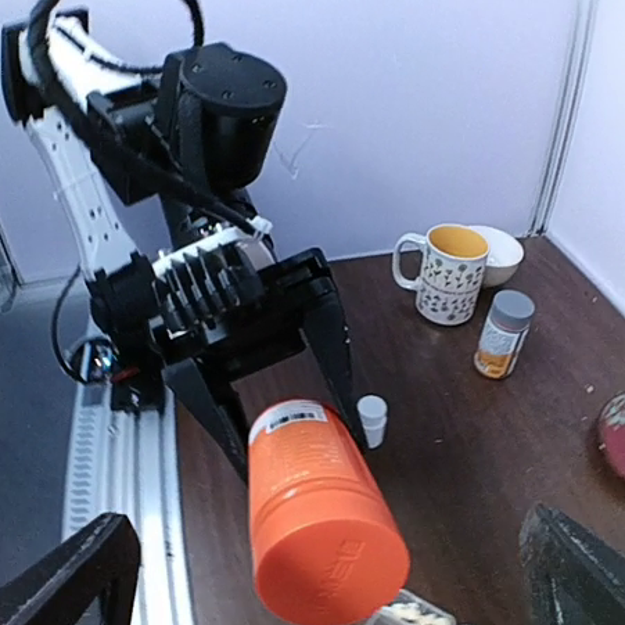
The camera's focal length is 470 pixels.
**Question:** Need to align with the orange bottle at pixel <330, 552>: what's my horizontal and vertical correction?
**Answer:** Slide 0.1 cm to the right and 3.7 cm down.

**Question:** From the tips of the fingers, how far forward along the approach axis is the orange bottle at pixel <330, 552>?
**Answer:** Around 2.4 cm forward.

